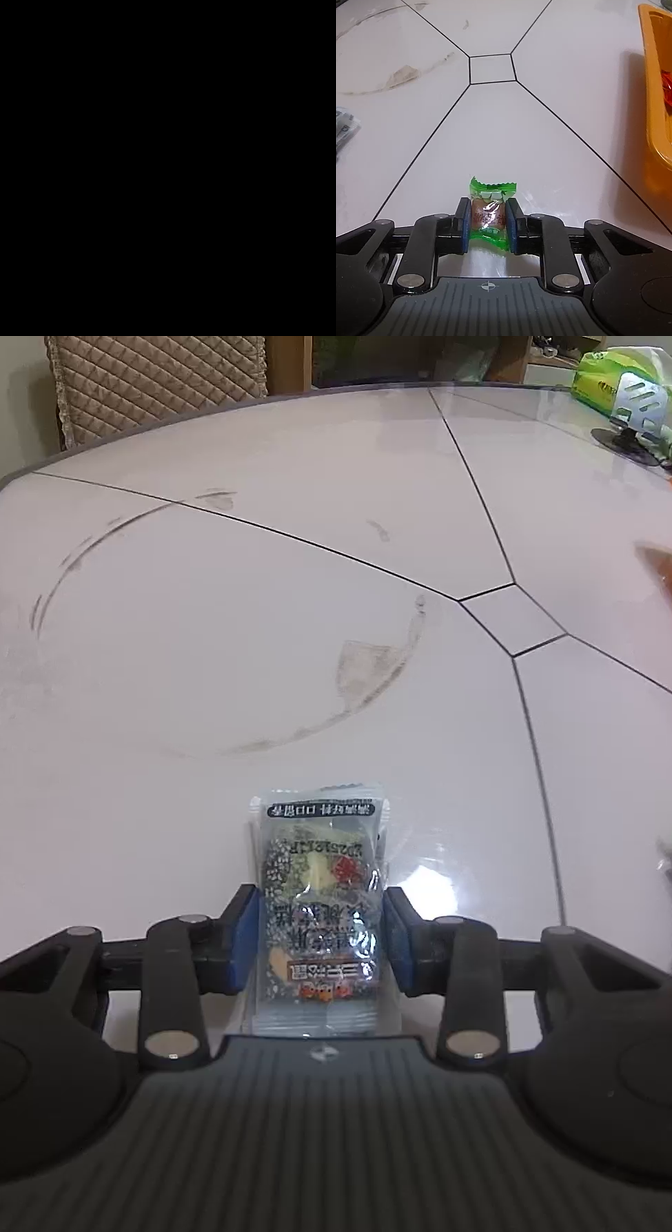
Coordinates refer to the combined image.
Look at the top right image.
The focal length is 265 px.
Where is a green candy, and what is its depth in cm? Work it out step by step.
Pixel: (490, 210)
Edge pixels: (485, 241), (493, 184)
Apparent span = sqrt((493 - 485)**2 + (241 - 184)**2) = 58 px
Physical span ~ 3.2 cm
Depth = focal length * physical span / apparent span = 265 * 3.2 / 58 = 14.6 cm
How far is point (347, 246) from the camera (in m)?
0.074
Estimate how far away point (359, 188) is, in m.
0.191
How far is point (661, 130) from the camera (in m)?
0.124
